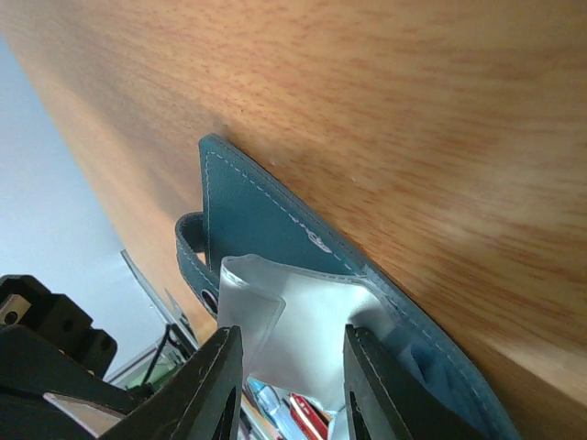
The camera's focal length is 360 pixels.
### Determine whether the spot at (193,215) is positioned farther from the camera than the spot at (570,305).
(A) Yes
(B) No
A

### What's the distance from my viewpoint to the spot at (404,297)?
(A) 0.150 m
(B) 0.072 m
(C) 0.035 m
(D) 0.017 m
B

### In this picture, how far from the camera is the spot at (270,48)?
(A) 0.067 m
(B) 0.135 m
A

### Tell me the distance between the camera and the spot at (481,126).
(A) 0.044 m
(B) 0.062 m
A

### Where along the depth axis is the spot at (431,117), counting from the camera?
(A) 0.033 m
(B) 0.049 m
B

